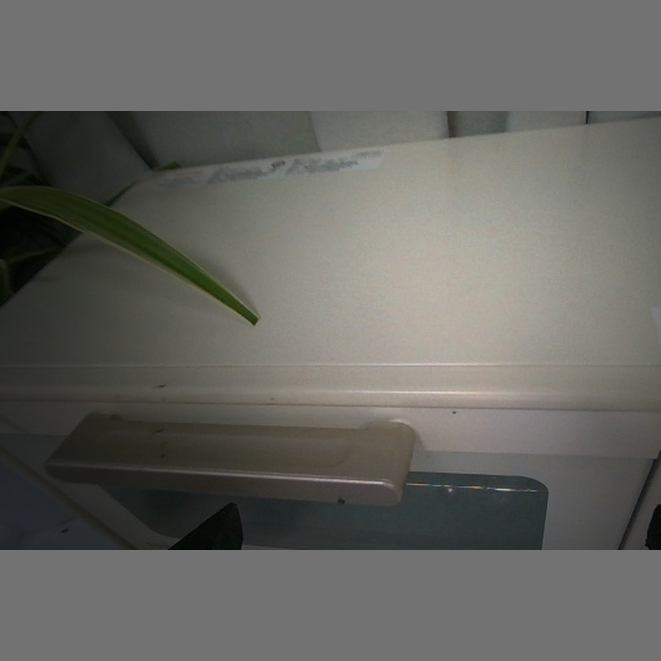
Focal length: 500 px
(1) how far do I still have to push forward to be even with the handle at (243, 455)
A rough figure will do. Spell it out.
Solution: Two inches.
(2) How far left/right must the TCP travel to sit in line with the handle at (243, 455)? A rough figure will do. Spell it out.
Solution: Two inches to the left.
